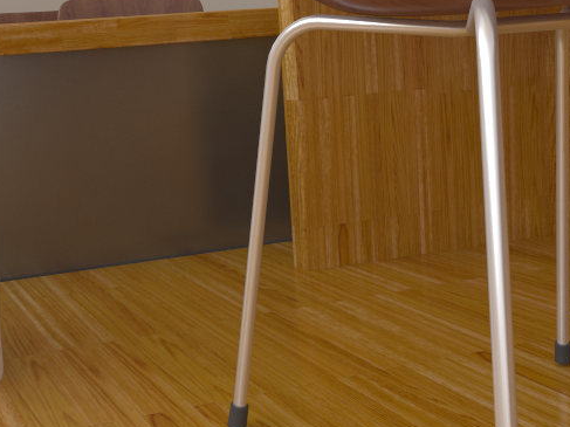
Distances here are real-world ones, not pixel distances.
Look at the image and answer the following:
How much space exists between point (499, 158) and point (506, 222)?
36 millimetres

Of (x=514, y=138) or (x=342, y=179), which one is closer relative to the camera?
(x=342, y=179)

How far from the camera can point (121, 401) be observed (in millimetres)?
1052

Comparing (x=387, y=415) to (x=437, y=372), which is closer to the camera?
(x=387, y=415)

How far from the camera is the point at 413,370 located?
43.7 inches

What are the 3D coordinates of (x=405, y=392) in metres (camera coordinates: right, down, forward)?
(0.12, 0.18, 1.04)

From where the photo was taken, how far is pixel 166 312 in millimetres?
1396

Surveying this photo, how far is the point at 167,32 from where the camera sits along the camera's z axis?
5.61 ft

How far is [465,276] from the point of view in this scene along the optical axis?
1.51m

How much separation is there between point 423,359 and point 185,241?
2.36 feet

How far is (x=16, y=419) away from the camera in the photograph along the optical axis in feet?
3.32

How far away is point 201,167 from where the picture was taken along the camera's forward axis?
177 cm

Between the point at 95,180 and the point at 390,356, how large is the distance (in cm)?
72

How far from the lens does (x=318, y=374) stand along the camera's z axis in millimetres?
1108

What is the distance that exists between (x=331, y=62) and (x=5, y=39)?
20.2 inches

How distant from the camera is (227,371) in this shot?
3.72 ft

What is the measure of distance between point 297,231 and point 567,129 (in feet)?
2.16

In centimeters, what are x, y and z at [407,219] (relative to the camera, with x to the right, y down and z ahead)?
(19, 1, 166)

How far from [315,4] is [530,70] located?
40 cm

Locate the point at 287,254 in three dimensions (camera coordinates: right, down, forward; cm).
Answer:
(0, 7, 173)

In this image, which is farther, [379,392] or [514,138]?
[514,138]

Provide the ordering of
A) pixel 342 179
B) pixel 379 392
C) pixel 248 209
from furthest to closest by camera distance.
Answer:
pixel 248 209 → pixel 342 179 → pixel 379 392

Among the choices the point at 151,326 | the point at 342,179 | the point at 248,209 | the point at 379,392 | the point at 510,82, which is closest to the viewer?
the point at 379,392
